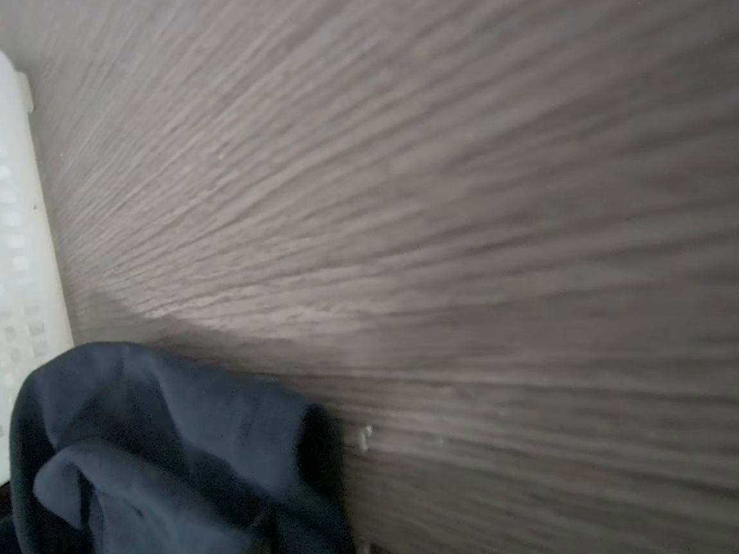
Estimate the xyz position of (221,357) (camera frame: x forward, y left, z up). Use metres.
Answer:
(0.121, 0.044, -0.022)

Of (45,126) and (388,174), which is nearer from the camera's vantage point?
(388,174)

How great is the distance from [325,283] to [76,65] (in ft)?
0.526

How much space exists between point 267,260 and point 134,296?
9.3cm

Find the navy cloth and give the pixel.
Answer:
(156,462)

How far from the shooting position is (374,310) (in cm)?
8.2

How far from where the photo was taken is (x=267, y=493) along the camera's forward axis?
9.3 centimetres

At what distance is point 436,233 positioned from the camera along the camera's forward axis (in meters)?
0.071

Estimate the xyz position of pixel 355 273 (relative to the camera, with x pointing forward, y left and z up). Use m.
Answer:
(0.083, 0.003, 0.000)

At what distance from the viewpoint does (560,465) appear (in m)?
0.063

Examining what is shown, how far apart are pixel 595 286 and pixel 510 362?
0.015m

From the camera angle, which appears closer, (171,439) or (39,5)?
(171,439)

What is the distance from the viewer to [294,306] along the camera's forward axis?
0.315 feet

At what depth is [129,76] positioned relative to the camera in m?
0.134

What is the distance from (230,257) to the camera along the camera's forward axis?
0.110 metres

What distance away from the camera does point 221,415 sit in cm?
10.0

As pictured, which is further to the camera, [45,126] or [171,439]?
[45,126]

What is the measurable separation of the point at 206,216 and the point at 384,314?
63 mm
